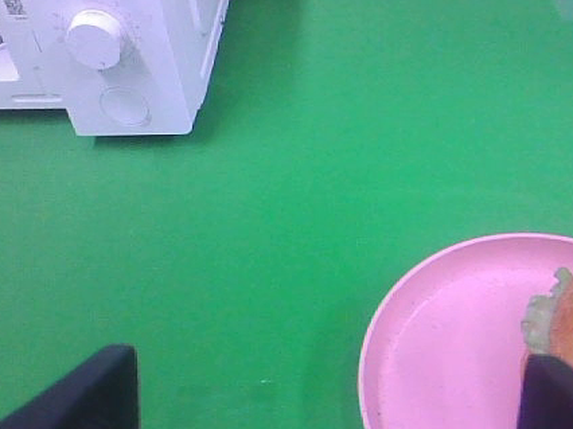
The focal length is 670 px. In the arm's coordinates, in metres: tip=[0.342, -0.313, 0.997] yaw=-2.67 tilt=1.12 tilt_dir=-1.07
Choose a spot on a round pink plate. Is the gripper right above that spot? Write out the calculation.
Round pink plate: at (443, 394)
Spot straight below the gripper: below the image
Offset right in the image ≈ 0.049 m
Offset up in the image ≈ 0.107 m
Image right, in the arm's axes = (cos(yaw), sin(yaw)) = (cos(-2.67), sin(-2.67)) = (-0.891, -0.454)
Image up, in the arm's axes = (-sin(yaw), cos(yaw)) = (0.454, -0.891)
Move = offset right × image right + offset up × image up = 0.049 × (-0.891, -0.454) + 0.107 × (0.454, -0.891) = (0.005, -0.118) m
Target = tip + move = (0.342, -0.313) + (0.005, -0.118) = (0.347, -0.431) m
Distance to move = √(0.005² + (-0.118)²) = 0.118 m
Lined up (within 0.02 m)? 0.118 ≥ 0.02, so no
